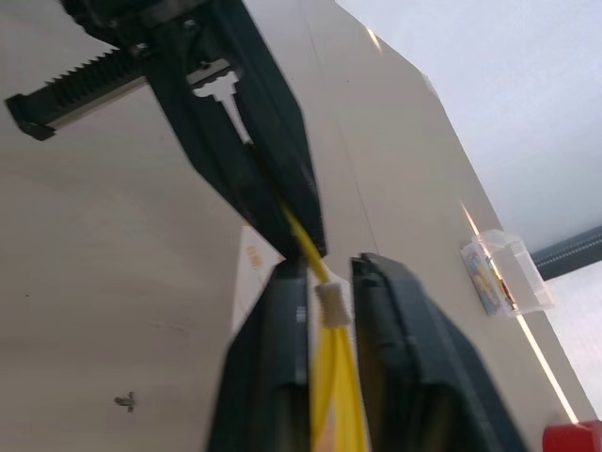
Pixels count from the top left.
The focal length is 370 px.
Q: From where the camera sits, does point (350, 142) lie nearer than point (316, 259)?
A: Nope
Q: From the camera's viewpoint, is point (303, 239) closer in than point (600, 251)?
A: Yep
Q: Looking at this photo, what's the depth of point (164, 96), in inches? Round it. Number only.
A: 4
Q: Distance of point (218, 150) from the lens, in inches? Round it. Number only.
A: 4
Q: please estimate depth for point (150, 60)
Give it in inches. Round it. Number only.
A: 4
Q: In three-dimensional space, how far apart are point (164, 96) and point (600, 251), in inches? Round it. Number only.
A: 36
